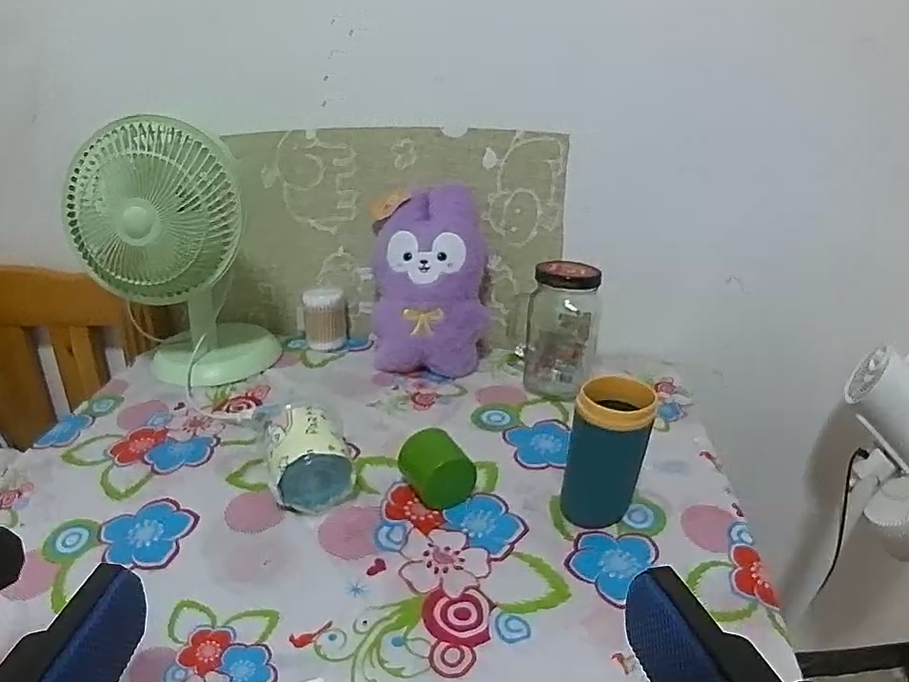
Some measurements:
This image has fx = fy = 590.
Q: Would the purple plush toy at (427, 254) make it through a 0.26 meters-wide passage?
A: yes
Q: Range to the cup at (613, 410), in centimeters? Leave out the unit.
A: 38.5
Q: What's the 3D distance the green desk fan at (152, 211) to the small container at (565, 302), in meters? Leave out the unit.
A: 0.436
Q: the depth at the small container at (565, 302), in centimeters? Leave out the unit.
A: 58.2
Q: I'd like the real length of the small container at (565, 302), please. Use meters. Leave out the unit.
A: 0.147
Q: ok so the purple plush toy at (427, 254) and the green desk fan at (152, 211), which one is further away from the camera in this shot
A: purple plush toy
